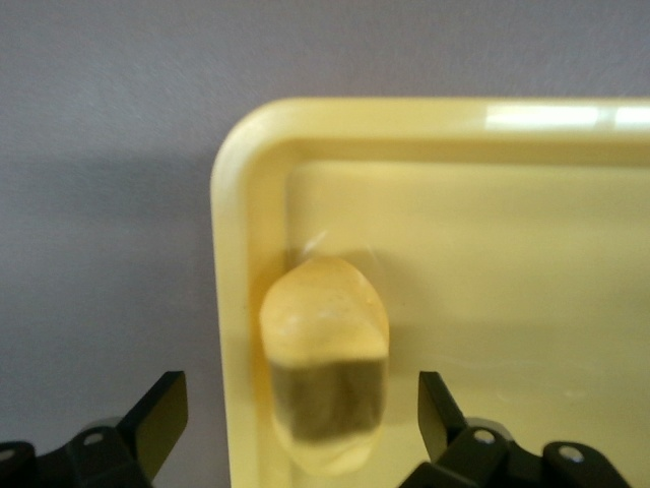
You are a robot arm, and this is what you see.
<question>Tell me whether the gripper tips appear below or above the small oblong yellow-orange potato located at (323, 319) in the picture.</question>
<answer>below</answer>
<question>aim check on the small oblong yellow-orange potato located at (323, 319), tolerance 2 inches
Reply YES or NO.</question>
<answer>YES</answer>
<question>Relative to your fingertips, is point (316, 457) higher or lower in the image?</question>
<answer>lower</answer>
